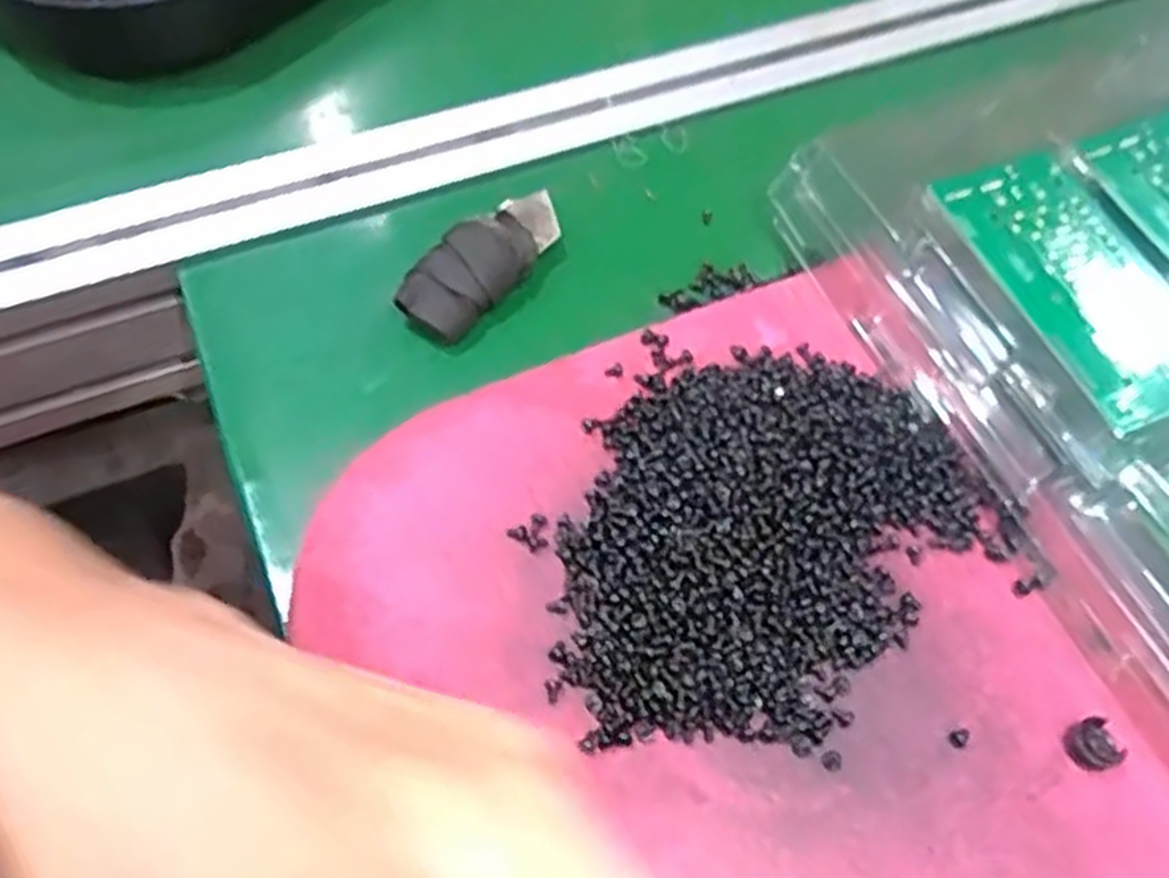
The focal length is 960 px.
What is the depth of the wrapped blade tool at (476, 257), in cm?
36.3
